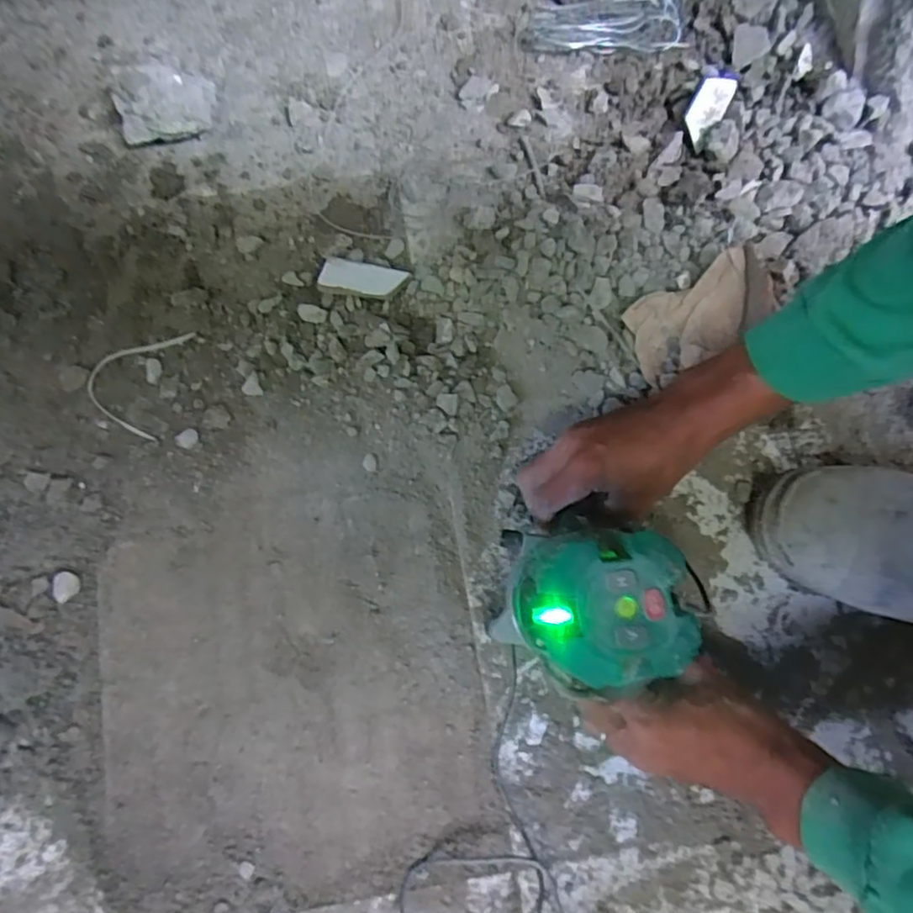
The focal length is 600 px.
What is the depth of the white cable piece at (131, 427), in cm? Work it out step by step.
Opposite edges: (193, 331), (151, 441)
Physical size ≈ 10.0 cm
Apparent size = sqrt((193 - 151)^2 + (441 - 331)^2) = 118 px
Depth = focal length * physical size / apparent size = 600 * 10.0 / 118 = 50.8 cm
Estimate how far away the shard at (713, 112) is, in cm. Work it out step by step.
Opposite edges: (733, 76), (695, 150)
Physical size ≈ 7.4 cm
Apparent size = sqrt((733 - 695)^2 + (150 - 76)^2) = 83 px
Depth = focal length * physical size / apparent size = 600 * 7.4 / 83 = 53.5 cm
